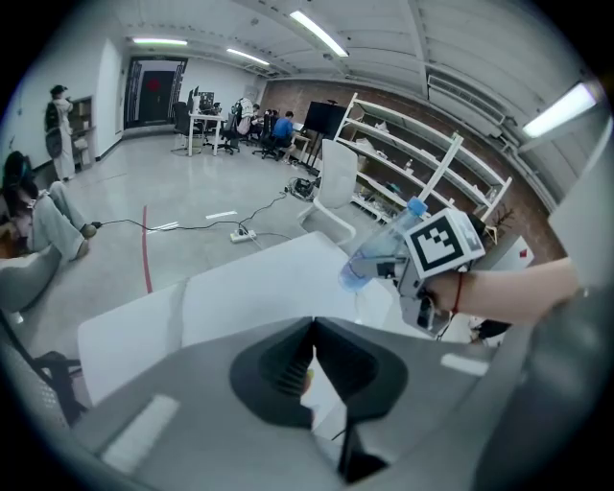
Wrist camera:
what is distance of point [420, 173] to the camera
220.9 cm
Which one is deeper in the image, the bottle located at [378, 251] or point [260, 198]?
point [260, 198]
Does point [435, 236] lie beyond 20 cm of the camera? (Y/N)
N
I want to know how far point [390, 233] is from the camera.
22.3 cm
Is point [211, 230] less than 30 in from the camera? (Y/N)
N
